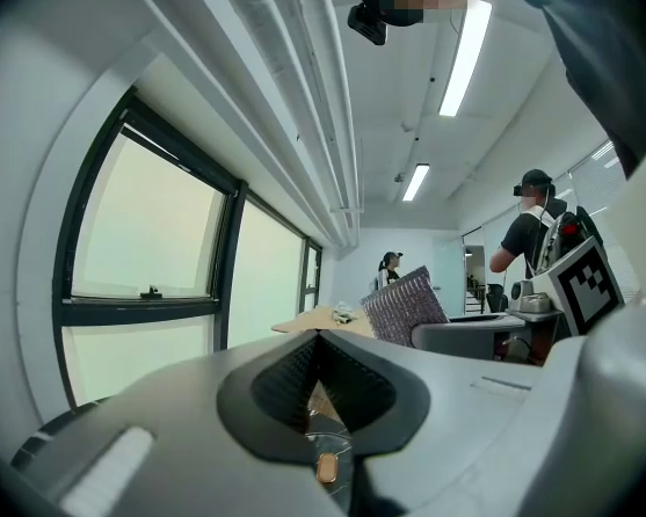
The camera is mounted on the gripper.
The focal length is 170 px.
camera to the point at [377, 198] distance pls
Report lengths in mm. Looks like 4431 millimeters.
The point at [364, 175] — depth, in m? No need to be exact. That's 3.41 meters.
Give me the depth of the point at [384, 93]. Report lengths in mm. 1561 millimeters or so.
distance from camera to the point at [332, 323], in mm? Roughly 1521 millimeters.
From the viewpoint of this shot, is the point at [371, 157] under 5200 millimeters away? Yes.
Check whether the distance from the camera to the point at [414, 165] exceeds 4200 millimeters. No.
